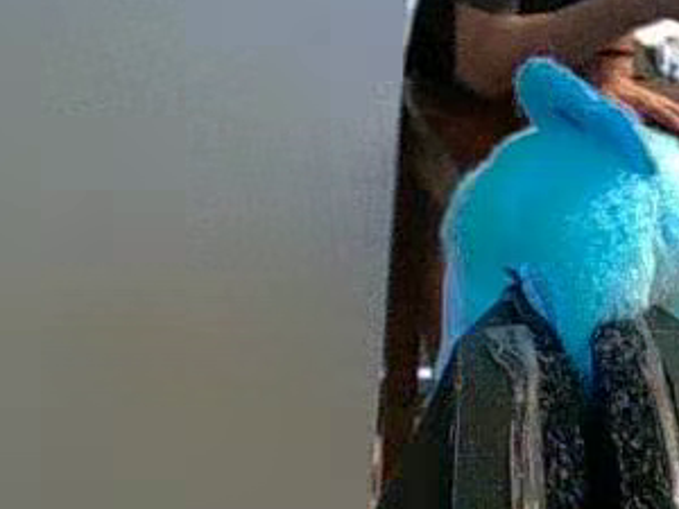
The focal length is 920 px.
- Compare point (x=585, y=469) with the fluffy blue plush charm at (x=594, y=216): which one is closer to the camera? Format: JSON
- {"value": "point (x=585, y=469)"}
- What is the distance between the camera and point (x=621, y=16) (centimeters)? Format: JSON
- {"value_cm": 86}
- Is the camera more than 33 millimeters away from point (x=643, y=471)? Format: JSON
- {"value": true}
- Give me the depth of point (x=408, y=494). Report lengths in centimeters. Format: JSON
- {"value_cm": 8}
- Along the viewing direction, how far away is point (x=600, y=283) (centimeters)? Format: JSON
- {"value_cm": 9}
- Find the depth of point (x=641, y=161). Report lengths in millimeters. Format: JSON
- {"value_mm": 104}
